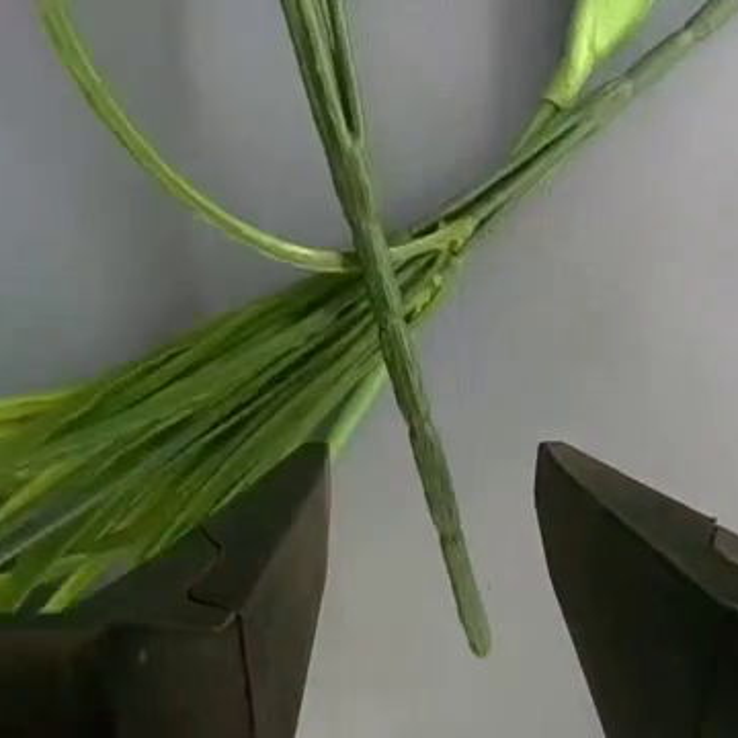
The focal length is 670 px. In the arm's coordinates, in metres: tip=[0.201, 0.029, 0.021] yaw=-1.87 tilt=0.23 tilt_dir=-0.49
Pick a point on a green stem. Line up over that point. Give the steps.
Green stem: pixel (394, 351)
Spot straight below the gripper: (427, 426)
Gap right in the image ≈ -0.007 m
Gap up in the image ≈ 0.017 m
Image right, in the arm's axes = (cos(yaw), sin(yaw)) = (cos(-1.87), sin(-1.87)) = (-0.295, -0.956)
Image up, in the arm's axes = (-sin(yaw), cos(yaw)) = (0.956, -0.295)
Move = gap right × image right + gap up × image up = -0.007 × (-0.295, -0.956) + 0.017 × (0.956, -0.295) = (0.018, 0.002) m
Goal = tip + move = (0.201, 0.029) + (0.018, 0.002) = (0.219, 0.031) m
Length of the move = √(0.018² + 0.002²) = 0.018 m
Lined up to begin with (within 0.02 m)? 0.018 < 0.02, so yes
